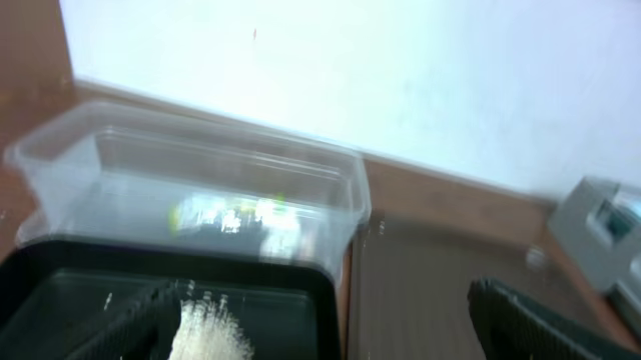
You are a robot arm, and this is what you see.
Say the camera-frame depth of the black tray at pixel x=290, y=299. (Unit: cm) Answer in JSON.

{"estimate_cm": 32.4}

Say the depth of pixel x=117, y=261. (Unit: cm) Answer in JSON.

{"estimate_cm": 29.7}

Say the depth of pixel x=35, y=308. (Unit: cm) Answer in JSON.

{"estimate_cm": 26.4}

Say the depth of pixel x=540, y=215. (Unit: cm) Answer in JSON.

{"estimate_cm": 58.5}

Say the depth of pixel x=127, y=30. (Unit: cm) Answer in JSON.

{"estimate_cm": 57.4}

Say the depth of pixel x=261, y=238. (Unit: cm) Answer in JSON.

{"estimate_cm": 32.1}

